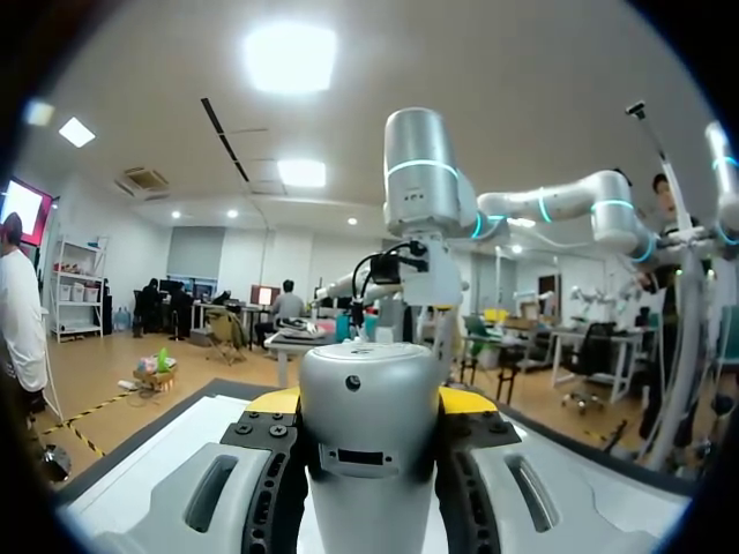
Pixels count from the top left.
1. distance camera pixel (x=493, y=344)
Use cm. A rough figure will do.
190 centimeters
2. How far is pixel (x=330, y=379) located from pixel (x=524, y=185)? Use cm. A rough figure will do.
343 centimeters
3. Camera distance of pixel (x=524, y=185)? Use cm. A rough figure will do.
256 centimeters
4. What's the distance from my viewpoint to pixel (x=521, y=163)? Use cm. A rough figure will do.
215 centimeters
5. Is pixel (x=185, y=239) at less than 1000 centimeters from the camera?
yes
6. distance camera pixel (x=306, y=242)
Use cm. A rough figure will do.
455 centimeters
